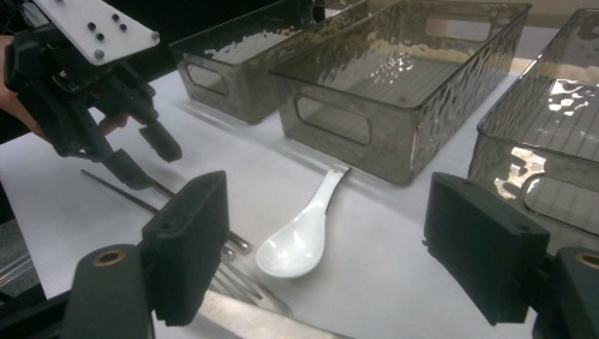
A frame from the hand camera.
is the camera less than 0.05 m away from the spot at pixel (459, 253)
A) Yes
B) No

B) No

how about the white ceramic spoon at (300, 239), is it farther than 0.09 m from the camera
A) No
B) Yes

B) Yes

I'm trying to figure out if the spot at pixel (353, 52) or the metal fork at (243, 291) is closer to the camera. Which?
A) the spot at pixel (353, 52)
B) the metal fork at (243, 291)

B) the metal fork at (243, 291)

